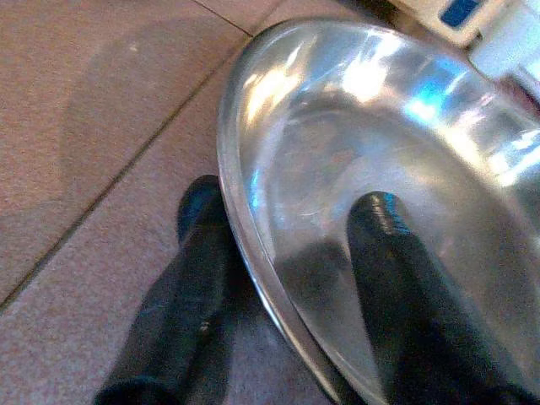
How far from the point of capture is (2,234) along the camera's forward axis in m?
0.085

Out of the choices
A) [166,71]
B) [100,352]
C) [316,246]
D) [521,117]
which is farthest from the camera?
[521,117]

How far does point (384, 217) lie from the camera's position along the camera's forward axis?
8.4cm

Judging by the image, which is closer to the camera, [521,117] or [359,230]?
[359,230]

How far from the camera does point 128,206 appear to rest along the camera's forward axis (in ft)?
0.332

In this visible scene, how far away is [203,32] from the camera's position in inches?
6.32

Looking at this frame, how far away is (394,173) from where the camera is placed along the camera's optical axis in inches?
6.28

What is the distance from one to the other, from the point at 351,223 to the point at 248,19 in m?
0.134

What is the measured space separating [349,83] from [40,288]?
5.86 inches

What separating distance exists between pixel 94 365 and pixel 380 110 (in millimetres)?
163

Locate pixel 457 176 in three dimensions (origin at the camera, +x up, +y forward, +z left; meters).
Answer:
(0.014, 0.177, -0.098)

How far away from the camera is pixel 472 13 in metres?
0.227

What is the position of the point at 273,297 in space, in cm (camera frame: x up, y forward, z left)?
(-1.8, 6.4, -0.1)

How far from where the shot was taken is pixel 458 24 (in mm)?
233

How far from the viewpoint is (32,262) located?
3.32 inches

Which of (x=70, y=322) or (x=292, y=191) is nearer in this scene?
(x=70, y=322)

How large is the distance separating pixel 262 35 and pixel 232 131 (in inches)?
2.17

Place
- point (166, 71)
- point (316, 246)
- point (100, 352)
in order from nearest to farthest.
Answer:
point (100, 352) < point (316, 246) < point (166, 71)

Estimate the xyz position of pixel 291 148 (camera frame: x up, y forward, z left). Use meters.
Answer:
(0.022, 0.137, -0.008)

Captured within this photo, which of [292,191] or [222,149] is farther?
[292,191]

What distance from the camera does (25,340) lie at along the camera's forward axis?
0.075 meters

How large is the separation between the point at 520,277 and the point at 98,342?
6.60 inches

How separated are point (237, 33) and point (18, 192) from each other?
4.77 inches
